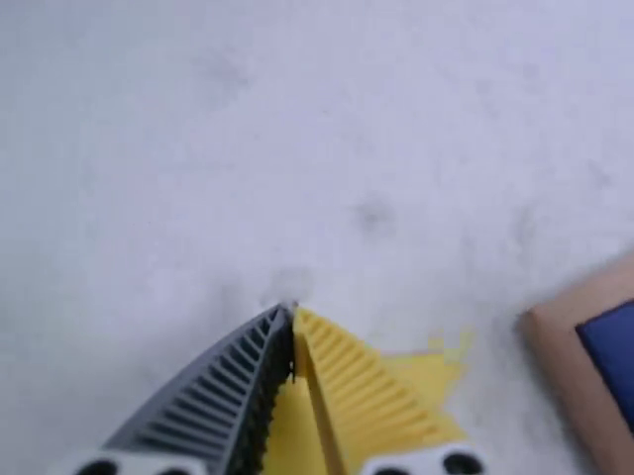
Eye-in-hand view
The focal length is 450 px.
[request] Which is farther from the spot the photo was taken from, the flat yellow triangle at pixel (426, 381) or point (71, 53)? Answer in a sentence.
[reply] Point (71, 53) is the more distant one.
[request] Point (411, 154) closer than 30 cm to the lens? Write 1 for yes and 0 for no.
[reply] 1
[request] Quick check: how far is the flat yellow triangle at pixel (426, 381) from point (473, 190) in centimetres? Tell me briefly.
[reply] About 6.7 cm.
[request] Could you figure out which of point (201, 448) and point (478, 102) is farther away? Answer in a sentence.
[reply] Point (478, 102) sits farther back.
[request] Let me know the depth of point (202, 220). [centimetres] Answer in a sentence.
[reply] It's roughly 16.2 cm from the lens.
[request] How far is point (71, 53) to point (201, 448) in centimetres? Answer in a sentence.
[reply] My estimate is 17.7 cm.
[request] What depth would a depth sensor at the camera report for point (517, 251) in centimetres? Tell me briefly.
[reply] 15.1 cm, roughly.
